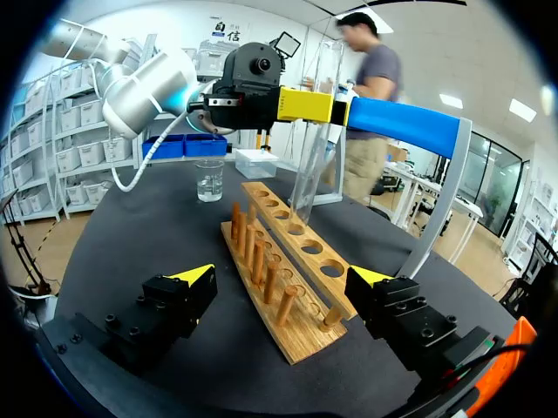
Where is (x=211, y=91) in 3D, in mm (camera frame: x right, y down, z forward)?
(-104, -165, 218)

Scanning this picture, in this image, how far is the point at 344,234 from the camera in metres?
0.349

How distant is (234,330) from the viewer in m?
0.154

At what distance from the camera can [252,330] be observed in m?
0.157

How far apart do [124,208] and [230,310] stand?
1.115ft

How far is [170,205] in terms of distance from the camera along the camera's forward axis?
13.76 inches

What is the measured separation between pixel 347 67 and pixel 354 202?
10.791 feet

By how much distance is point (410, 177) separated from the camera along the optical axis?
1412 millimetres

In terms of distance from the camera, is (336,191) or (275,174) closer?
(336,191)

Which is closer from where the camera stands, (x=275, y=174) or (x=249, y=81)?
(x=249, y=81)

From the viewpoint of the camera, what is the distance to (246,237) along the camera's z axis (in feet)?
0.701

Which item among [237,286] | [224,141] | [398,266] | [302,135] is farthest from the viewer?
[302,135]

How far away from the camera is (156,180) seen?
1.480ft

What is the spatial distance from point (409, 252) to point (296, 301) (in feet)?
0.922

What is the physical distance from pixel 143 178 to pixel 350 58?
3.659 metres

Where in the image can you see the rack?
[277, 288]

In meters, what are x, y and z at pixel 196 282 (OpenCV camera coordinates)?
(-0.042, 0.039, 0.077)

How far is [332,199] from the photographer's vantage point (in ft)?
1.566
